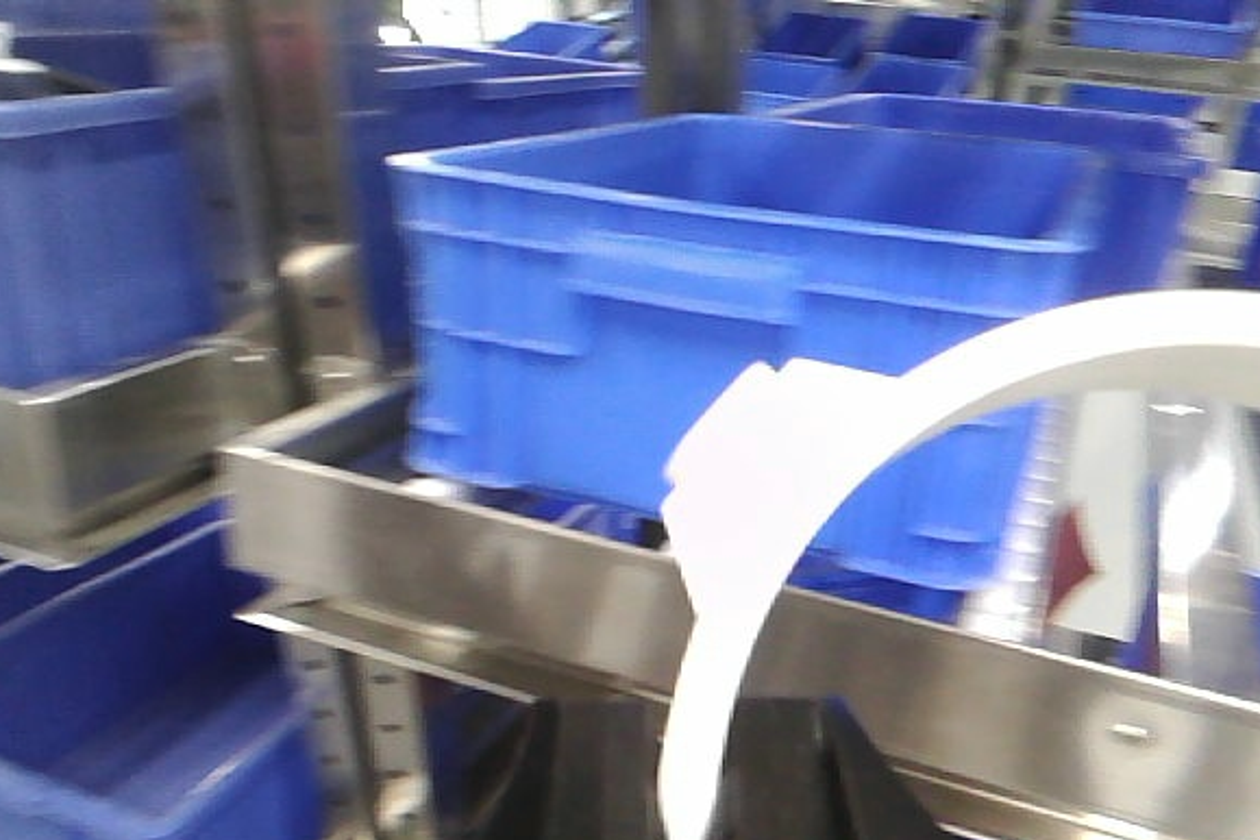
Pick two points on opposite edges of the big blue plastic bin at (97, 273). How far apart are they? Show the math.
True size ≈ 16.3 cm
Edges: (83, 97), (105, 370)
Size in pixels = √((105 - 83)² + (370 - 97)²) = 274 px
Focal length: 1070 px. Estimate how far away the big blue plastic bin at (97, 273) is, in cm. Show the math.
Depth = focal length · true size / size in pixels = 1070 · 16.3 / 274 = 63.7 cm
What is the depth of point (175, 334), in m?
0.666
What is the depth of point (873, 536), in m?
0.538
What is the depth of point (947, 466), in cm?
50.5
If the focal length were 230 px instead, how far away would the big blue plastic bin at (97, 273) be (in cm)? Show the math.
Depth = focal length · true size / size in pixels = 230 · 16.3 / 274 = 13.7 cm
